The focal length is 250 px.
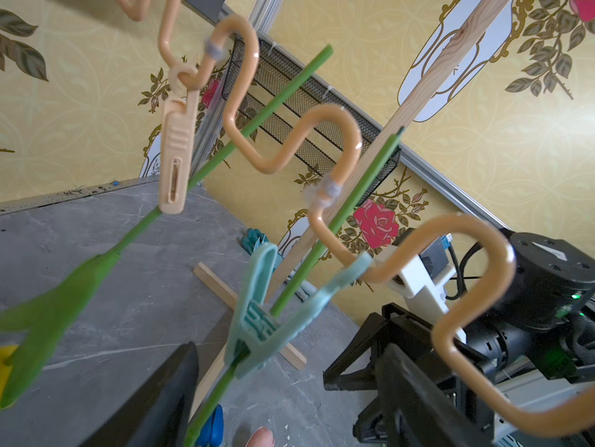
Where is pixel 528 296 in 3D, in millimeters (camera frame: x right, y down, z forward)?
(178, 53, 205)

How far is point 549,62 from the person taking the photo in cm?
52.7

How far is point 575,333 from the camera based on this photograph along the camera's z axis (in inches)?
7.59

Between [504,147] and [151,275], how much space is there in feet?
2.553

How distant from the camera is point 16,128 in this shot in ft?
1.070

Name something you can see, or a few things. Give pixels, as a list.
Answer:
- teal pin [261,321]
- beige pin [175,155]

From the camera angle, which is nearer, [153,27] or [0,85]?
[0,85]

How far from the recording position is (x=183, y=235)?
0.537 meters

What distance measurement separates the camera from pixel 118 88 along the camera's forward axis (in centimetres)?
42.0

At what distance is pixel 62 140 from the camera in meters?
0.391

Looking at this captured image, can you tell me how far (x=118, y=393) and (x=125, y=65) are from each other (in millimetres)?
468

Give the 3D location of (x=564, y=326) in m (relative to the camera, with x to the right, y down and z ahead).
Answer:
(0.197, 0.071, 0.198)

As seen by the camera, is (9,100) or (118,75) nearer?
(9,100)

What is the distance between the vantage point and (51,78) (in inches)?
12.84

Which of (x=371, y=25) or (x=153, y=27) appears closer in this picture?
(x=153, y=27)

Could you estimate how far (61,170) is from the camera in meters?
0.419

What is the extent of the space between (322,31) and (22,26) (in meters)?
0.554

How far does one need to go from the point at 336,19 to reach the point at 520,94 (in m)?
0.431
